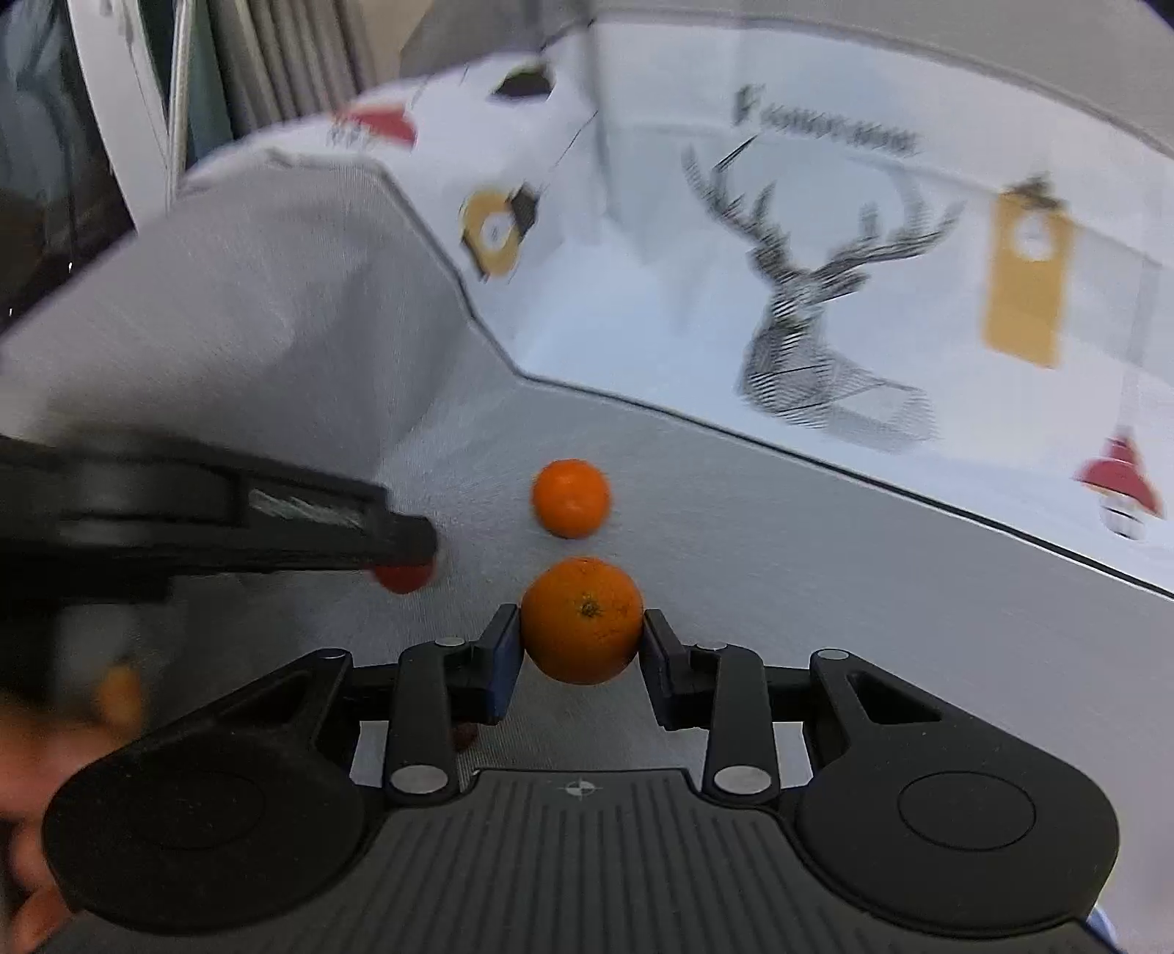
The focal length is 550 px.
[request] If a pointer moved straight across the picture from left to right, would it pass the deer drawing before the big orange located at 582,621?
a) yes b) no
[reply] b) no
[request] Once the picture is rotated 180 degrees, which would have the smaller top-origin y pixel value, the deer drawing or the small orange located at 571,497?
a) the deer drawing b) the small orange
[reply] b) the small orange
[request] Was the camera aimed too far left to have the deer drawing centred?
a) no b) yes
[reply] b) yes
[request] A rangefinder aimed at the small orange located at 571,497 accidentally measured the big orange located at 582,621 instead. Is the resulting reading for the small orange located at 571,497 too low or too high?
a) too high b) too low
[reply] b) too low
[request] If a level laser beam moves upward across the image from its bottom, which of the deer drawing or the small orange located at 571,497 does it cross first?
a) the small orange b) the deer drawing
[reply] a) the small orange
